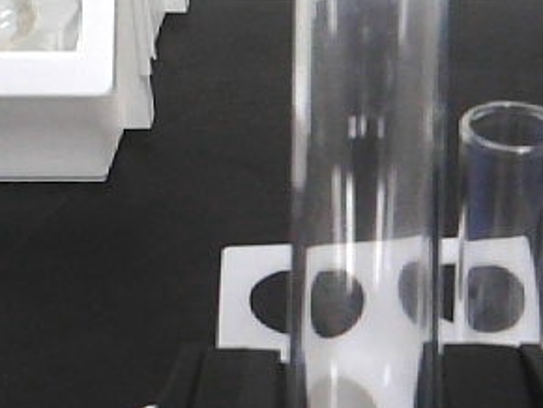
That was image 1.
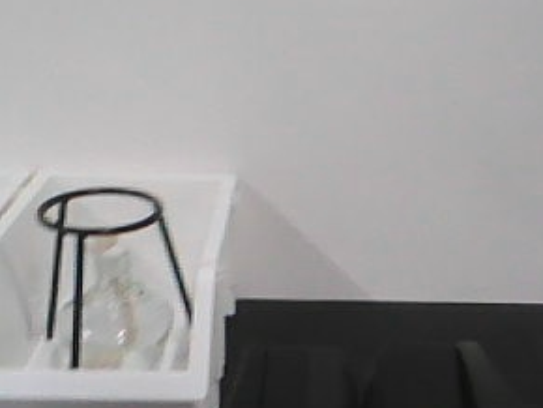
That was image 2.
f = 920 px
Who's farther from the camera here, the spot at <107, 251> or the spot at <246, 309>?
Farther: the spot at <246, 309>
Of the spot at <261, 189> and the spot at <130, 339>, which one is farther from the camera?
The spot at <261, 189>, I'd say.
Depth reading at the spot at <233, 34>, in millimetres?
715mm, roughly.
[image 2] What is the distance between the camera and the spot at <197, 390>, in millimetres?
About 555mm from the camera.
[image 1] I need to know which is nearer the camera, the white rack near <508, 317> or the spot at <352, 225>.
The spot at <352, 225> is closer to the camera.
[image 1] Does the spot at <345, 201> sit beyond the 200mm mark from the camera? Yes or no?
No
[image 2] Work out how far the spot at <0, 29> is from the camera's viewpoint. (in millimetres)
720mm.
